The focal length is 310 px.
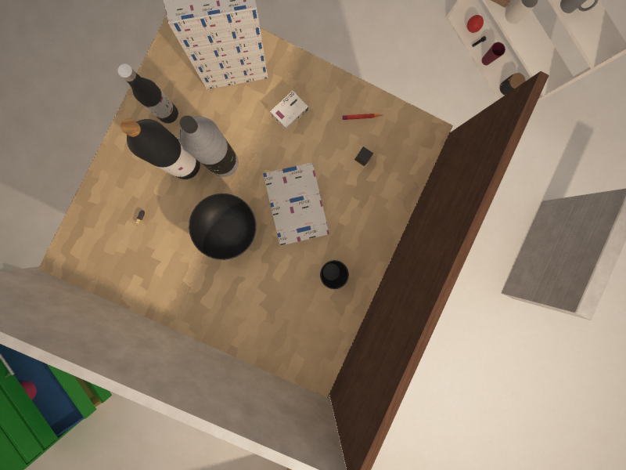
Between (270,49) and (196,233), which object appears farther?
(270,49)

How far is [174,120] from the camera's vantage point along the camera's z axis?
907 mm

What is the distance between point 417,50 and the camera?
1761mm

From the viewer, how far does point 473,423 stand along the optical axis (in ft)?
5.77

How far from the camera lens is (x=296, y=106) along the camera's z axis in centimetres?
90.7

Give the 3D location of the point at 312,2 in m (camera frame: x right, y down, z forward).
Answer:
(-0.002, -1.280, 1.727)

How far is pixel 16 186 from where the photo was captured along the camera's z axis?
1622 mm

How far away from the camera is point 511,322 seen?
69.97 inches

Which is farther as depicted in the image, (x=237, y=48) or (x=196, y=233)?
(x=196, y=233)

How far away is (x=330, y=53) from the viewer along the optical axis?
173.0 cm

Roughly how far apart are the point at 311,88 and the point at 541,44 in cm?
135.8

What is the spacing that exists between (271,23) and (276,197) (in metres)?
1.32

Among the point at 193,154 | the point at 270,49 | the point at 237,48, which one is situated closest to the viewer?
the point at 193,154

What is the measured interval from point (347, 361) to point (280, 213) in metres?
0.50

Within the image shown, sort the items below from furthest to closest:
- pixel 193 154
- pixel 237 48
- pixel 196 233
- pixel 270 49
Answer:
1. pixel 270 49
2. pixel 196 233
3. pixel 237 48
4. pixel 193 154

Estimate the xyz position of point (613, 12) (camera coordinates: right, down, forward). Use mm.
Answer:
(1759, -1300, 1835)

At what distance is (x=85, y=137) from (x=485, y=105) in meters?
2.19

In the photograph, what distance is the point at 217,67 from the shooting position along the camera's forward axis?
32.41 inches

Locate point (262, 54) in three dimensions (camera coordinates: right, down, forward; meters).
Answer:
(-0.130, -0.465, 0.807)

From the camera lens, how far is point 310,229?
3.007 feet

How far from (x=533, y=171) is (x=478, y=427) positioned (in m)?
1.48

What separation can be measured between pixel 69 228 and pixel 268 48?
2.547 feet
